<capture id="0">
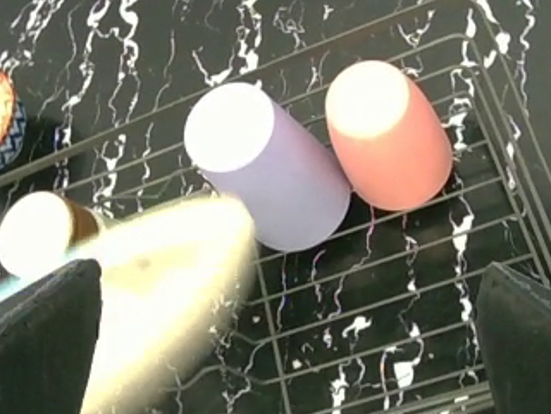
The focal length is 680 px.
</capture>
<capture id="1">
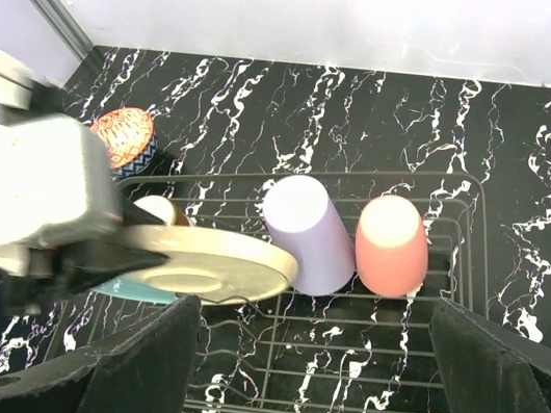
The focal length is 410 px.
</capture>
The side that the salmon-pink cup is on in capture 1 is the right.
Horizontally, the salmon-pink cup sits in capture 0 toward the right.
